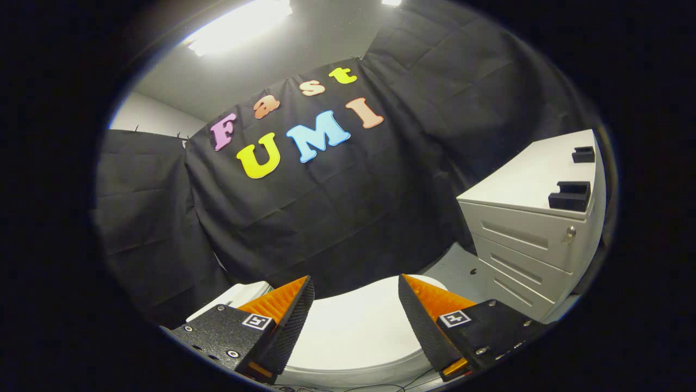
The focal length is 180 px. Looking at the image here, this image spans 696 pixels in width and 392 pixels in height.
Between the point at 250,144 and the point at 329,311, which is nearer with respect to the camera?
the point at 329,311

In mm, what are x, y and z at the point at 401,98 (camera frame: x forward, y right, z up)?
(1047, 337, 861)

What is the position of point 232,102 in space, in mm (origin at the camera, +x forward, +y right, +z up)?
(1009, -1036, 981)

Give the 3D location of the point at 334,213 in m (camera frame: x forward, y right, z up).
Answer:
(1.084, -0.123, -0.074)

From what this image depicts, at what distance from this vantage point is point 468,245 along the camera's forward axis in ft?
3.644

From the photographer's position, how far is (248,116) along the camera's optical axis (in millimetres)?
1032

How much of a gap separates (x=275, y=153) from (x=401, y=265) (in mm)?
1228

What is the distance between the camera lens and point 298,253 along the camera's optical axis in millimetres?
1044

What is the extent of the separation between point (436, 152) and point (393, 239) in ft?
2.418

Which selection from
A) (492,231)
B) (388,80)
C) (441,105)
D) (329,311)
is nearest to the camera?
(492,231)

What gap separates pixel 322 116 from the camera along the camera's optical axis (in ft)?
3.604

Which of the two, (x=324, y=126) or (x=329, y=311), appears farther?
(x=324, y=126)

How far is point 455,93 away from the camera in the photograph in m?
0.716

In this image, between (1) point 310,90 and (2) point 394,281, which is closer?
(2) point 394,281

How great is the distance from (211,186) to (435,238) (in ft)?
5.561

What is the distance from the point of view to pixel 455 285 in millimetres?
847

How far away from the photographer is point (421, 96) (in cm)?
91.8

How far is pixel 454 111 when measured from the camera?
2.625 ft

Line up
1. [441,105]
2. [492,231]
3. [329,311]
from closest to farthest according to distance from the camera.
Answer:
[492,231], [329,311], [441,105]

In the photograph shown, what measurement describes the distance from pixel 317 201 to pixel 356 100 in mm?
899

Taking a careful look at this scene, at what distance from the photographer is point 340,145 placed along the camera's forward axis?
1.111 meters

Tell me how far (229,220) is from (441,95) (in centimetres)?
163.6

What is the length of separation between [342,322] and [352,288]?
747 mm
